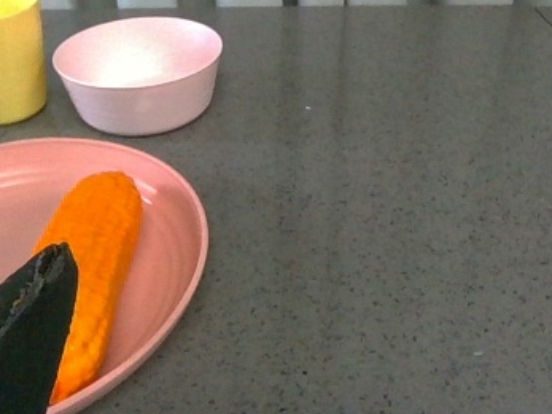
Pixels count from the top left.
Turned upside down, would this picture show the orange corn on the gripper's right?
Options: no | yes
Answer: yes
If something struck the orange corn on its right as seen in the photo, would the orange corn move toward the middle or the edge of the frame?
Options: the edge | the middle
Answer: the edge
